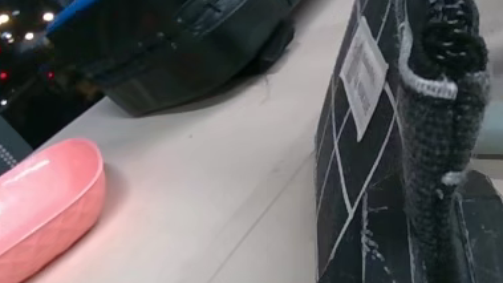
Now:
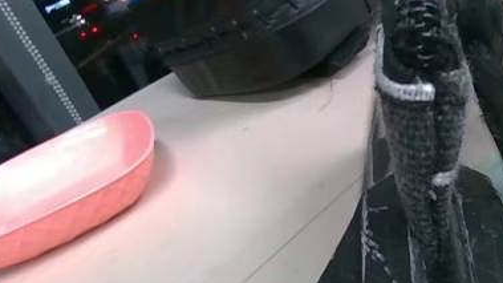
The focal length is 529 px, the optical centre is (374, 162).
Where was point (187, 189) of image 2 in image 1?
[145, 201]
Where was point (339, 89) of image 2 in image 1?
[274, 83]
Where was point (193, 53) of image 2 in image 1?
[124, 72]
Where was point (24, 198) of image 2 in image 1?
out of view
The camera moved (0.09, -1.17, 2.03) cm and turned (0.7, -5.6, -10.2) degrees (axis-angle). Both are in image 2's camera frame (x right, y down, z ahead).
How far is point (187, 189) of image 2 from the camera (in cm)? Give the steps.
Same point in image 1: (145, 201)
Lens distortion: small
With the camera's turn undone = (145, 201) rotated by (-0.7, 5.6, 10.2) degrees = (200, 171)
Parallax in y = 171 − 189 = -18 px
Pixels from centre = 171 − 162 = 9 px
Depth = (focal length × move down − pixels from centre × move ahead) ÷ parallax = (529 × (-1.17) − 9 × 2.03) ÷ (-18) = (-618.93 − 18.27) ÷ (-18) = -637.2 ÷ (-18) = 35.4 cm
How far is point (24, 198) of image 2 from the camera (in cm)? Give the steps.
Same point in image 1: out of view, so can't triangulate
Estimated depth ≈ 36.9 cm
